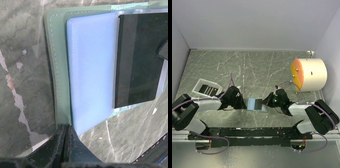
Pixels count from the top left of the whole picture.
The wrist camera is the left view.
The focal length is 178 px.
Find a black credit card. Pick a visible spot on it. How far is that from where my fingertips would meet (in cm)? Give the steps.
Where the fingertips would meet: at (75, 130), depth ~ 14.9 cm
Black credit card: at (140, 58), depth ~ 16.3 cm
Ahead = object depth - fingertip depth = 16.3 - 14.9 = 1.4 cm
Right of the fingertips ~ 6.0 cm
Down from the fingertips ~ -6.5 cm
Total distance = sqrt(ahead**2 + right**2 + down**2) = sqrt(1.4**2 + 6.0**2 + (-6.5)**2) = 9.0 cm
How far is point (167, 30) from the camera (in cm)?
16.6
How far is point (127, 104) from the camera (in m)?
0.18
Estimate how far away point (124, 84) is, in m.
0.17
